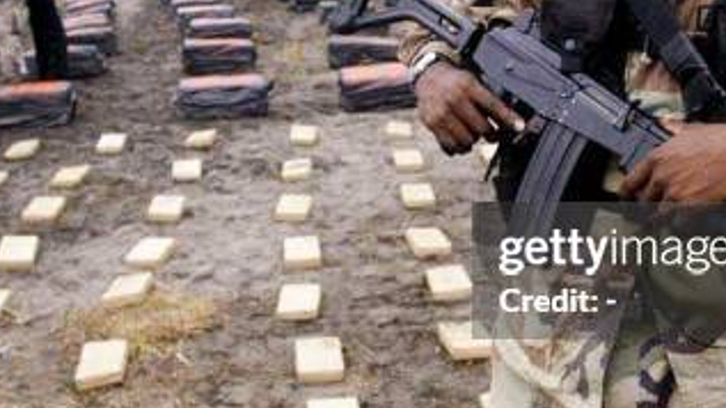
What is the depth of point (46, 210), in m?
5.131
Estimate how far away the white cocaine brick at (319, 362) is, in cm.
353.5
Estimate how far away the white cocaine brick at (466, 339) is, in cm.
359.6
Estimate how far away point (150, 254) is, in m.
4.566
